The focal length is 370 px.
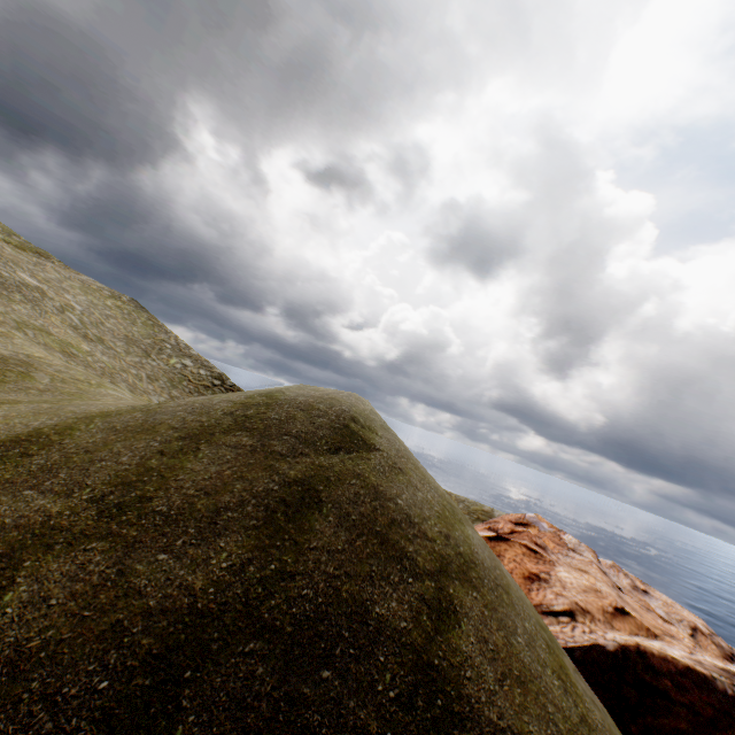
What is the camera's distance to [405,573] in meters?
6.61

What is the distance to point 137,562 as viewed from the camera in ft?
18.5

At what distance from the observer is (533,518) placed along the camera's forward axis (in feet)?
86.9

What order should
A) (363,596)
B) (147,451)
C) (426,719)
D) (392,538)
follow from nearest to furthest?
(426,719), (363,596), (392,538), (147,451)

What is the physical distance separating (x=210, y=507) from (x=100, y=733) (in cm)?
303

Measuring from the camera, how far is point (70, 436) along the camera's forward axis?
8.18m

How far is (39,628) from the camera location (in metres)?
4.70

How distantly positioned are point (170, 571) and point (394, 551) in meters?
3.74

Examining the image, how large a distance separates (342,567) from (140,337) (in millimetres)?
35786

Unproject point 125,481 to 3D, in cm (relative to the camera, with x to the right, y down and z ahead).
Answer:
(-462, 218, 702)

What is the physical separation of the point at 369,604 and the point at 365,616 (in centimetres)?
18

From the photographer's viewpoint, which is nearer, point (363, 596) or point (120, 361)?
point (363, 596)

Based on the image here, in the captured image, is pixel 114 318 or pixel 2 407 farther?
pixel 114 318

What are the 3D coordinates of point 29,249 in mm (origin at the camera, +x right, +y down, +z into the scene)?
(-39228, -13653, 42625)

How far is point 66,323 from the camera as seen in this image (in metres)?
25.1

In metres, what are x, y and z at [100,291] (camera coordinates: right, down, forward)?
(-27.43, -7.84, 37.75)

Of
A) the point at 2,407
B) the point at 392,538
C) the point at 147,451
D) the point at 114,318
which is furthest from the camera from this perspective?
the point at 114,318

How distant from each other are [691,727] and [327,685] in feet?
45.3

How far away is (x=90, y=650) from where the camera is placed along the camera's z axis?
15.1 feet

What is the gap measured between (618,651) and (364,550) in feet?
36.4

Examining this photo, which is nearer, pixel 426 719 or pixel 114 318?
pixel 426 719

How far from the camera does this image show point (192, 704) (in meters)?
4.40

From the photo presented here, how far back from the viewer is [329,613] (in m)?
5.59
